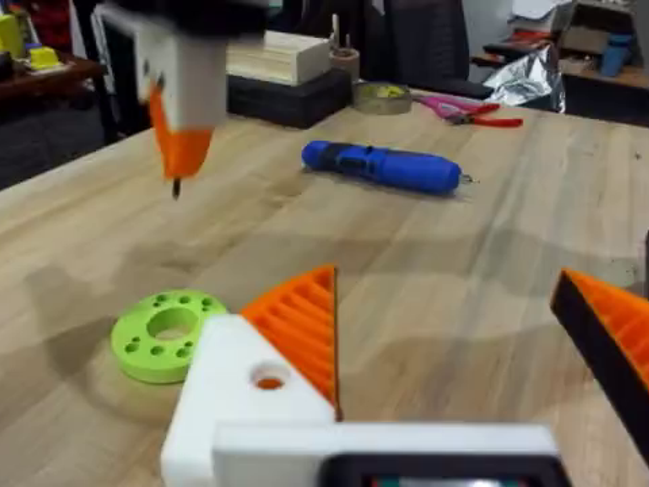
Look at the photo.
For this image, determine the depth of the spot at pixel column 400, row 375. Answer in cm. It's roughly 36.8 cm from the lens.
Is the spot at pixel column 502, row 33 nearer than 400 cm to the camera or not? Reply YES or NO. YES
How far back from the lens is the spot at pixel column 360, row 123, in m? 0.824 m from the camera.
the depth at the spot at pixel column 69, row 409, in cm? 33.8 cm from the camera.
